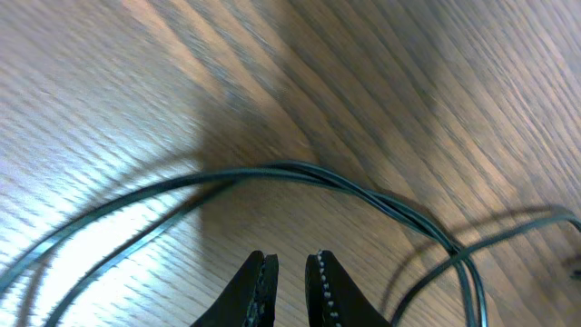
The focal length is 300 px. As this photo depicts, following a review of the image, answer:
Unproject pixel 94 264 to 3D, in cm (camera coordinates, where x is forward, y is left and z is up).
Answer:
(11.7, 7.9, -4.0)

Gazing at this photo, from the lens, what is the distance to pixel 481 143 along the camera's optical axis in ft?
0.51

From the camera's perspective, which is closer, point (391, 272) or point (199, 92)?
point (199, 92)

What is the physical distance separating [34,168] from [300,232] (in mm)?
108

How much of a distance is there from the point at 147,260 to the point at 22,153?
60 millimetres

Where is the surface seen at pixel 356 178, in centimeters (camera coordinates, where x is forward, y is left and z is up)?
(14.0, -3.0, -0.7)

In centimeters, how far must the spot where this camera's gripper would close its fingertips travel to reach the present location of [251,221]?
4.0

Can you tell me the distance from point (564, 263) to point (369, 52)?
7.24 inches

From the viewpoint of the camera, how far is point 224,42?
118 millimetres

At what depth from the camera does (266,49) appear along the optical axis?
122mm

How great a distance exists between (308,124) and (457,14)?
9.2 centimetres

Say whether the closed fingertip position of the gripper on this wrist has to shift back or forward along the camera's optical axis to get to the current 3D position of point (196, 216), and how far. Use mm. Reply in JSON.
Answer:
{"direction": "forward", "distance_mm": 29}

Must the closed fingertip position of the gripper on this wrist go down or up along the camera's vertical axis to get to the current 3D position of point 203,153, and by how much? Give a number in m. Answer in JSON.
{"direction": "up", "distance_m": 0.038}

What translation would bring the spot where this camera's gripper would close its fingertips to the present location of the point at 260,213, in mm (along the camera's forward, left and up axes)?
(36, 13, 12)

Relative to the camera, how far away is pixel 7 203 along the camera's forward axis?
0.11m

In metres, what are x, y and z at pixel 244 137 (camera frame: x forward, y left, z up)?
(0.125, 0.020, 0.011)

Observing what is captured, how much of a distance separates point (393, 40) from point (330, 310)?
0.12 m

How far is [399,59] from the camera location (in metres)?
0.14

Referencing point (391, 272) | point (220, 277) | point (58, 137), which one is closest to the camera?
point (58, 137)

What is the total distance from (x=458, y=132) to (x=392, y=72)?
0.05 m

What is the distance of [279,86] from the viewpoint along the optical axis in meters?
0.12

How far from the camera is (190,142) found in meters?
0.12

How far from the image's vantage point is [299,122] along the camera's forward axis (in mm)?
130

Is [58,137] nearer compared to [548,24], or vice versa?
[58,137]

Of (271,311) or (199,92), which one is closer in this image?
(271,311)

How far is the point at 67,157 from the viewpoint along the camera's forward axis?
11.0 centimetres

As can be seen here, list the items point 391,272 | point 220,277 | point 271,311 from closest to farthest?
point 271,311
point 220,277
point 391,272
